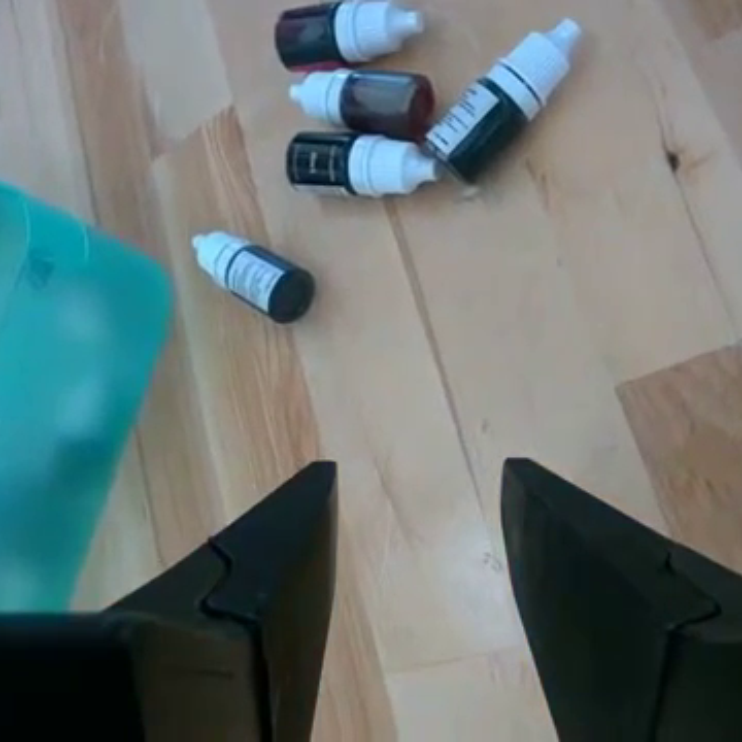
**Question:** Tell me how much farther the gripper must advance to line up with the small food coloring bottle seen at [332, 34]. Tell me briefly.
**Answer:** 135 mm or so.

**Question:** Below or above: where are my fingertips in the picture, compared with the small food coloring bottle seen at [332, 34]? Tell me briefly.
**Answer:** The fingertips appear below the small food coloring bottle seen at [332, 34] in the picture.

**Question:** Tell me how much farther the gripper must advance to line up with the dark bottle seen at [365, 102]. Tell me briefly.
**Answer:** 117 mm or so.

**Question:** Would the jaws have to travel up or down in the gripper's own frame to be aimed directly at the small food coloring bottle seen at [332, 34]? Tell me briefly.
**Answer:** It's up in the gripper's frame.

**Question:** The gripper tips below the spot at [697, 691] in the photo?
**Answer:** No.

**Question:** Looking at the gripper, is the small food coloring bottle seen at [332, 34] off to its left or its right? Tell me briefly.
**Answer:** The answer is left.

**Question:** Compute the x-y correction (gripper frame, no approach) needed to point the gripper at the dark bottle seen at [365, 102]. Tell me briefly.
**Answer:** Approximately 10 mm to the left and 65 mm up.

